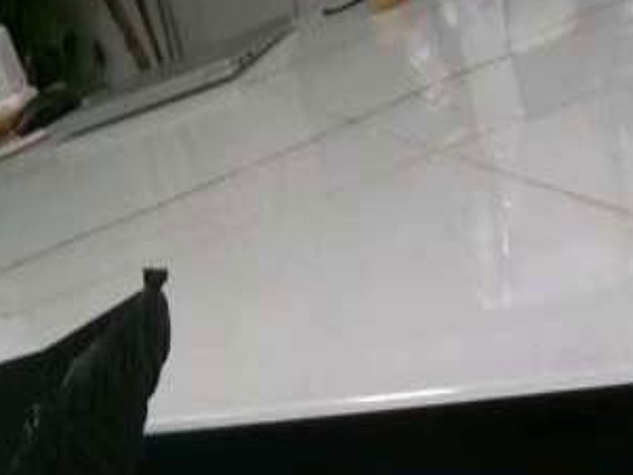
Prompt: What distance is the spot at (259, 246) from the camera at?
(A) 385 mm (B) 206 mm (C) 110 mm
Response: A

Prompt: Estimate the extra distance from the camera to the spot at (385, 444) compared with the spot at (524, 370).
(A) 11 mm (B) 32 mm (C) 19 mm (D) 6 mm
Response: B

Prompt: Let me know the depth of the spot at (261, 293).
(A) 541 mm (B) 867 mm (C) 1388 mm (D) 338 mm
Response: D

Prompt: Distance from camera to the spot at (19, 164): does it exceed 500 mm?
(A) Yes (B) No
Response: A

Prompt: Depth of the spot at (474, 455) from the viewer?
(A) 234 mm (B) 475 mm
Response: A

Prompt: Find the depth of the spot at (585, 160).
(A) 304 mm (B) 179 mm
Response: A

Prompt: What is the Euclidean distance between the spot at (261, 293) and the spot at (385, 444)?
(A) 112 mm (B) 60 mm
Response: A

